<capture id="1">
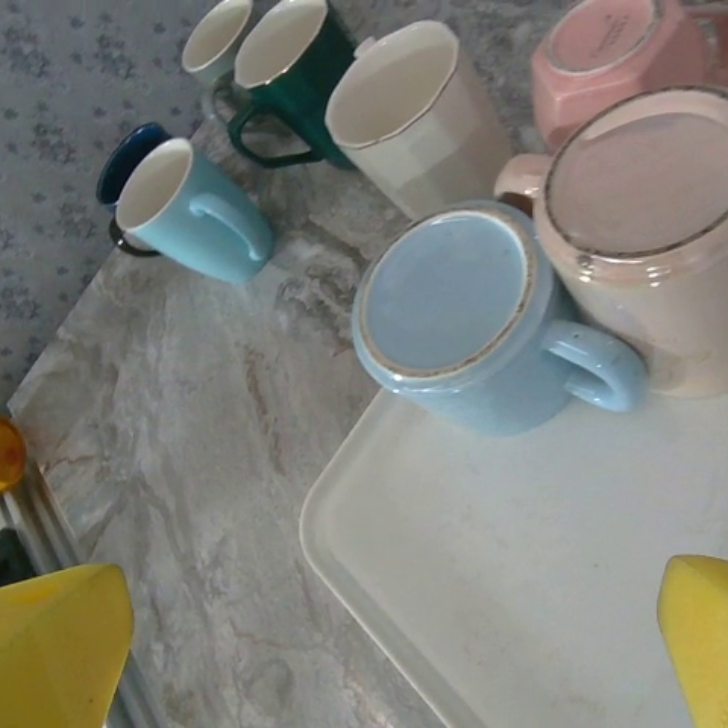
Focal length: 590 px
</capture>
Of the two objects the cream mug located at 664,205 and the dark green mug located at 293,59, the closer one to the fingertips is the cream mug.
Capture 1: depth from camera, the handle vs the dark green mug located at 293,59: closer
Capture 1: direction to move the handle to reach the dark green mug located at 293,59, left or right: left
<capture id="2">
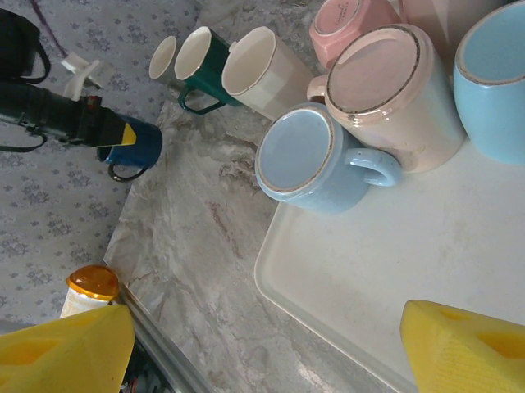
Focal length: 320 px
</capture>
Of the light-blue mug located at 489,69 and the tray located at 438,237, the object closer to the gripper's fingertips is the light-blue mug.
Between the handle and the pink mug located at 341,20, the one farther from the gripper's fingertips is the pink mug.
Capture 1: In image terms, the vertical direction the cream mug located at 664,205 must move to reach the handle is down.
